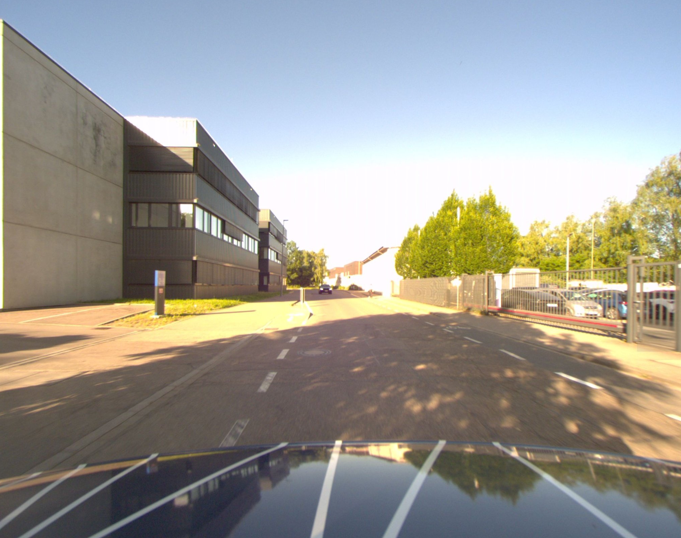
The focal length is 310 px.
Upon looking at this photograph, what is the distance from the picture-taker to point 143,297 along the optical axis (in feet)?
62.0

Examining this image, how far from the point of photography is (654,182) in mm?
39444

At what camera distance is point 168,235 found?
67.0 feet

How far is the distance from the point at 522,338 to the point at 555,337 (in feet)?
3.35

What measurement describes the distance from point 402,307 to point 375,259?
3112cm

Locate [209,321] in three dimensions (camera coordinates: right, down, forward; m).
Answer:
(-5.52, 2.24, 12.72)

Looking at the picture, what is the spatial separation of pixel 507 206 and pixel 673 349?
11681 mm

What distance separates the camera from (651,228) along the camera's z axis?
40.4 metres

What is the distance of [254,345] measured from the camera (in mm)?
8576

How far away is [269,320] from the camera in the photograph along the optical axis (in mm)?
13863

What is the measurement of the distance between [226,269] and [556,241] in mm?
57747

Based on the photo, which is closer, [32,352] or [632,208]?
[32,352]

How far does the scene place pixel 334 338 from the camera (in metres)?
9.58

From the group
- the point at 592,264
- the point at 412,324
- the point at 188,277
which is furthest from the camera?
the point at 592,264

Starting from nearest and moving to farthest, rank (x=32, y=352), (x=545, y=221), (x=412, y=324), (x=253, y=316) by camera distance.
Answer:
(x=32, y=352), (x=412, y=324), (x=253, y=316), (x=545, y=221)

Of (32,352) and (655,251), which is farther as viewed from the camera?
(655,251)

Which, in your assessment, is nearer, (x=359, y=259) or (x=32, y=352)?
(x=32, y=352)

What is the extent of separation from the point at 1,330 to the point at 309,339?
9.72m

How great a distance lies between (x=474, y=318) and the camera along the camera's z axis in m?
14.9

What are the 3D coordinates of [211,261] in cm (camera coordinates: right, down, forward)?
(-900, -47, 2134)

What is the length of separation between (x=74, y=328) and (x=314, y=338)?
825 centimetres

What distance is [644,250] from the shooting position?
37882mm

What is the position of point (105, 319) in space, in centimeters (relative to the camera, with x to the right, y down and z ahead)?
(-926, 199, 1191)
